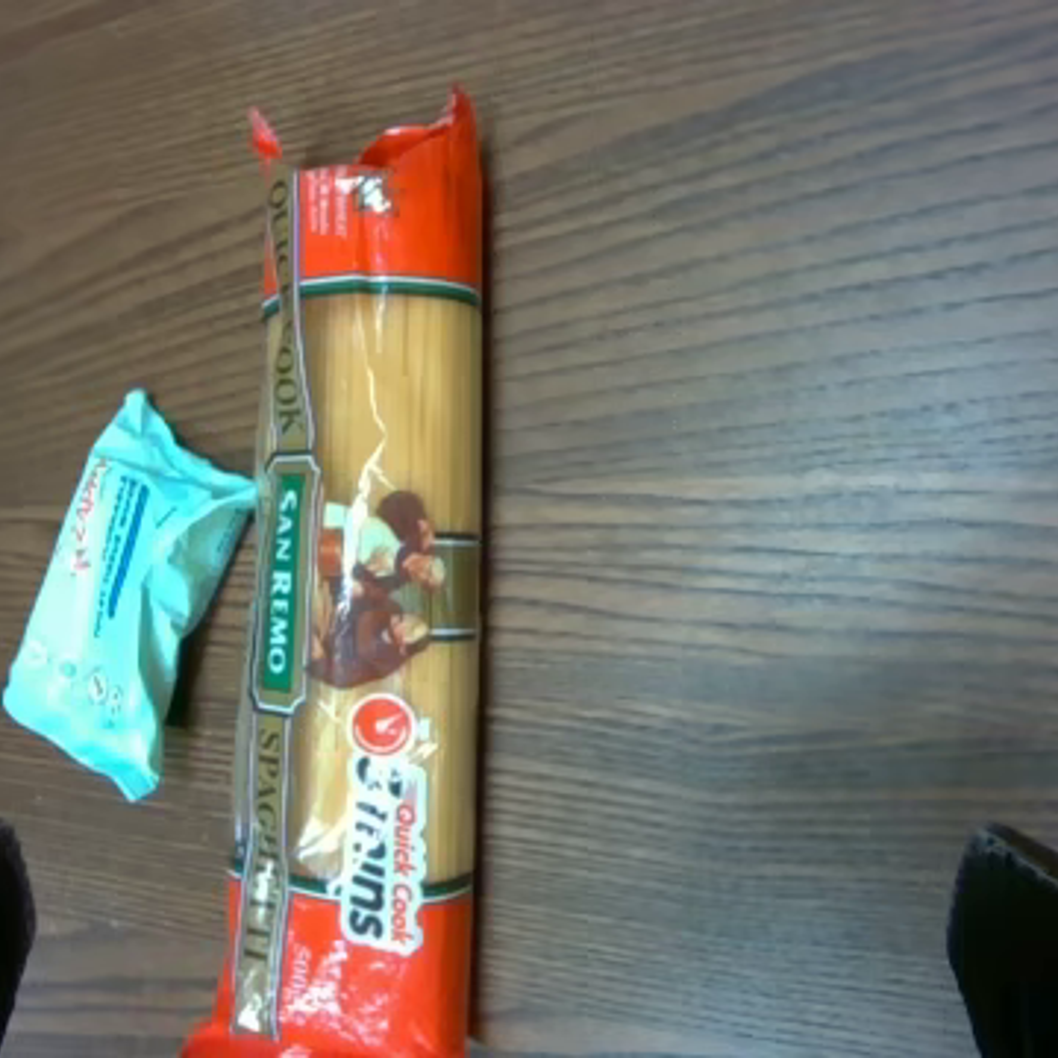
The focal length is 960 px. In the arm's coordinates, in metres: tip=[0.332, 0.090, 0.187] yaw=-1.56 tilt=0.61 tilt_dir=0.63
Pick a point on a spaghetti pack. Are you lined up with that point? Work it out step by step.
Spaghetti pack: at (354, 774)
Spot straight below the gripper: (744, 682)
Error right in the image ≈ -0.108 m
Error up in the image ≈ -0.029 m
Image right, in the arm's axes = (cos(yaw), sin(yaw)) = (cos(-1.56), sin(-1.56)) = (0.011, -1.000)
Image up, in the arm's axes = (-sin(yaw), cos(yaw)) = (1.000, 0.011)
Move = error right × image right + error up × image up = -0.108 × (0.011, -1.000) + (-0.029) × (1.000, 0.011) = (-0.030, 0.108) m
Target = tip + move = (0.332, 0.090) + (-0.030, 0.108) = (0.302, 0.198) m
Length of the move = √((-0.030)² + 0.108²) = 0.112 m
Lined up (within 0.02 m)? 0.112 ≥ 0.02, so no
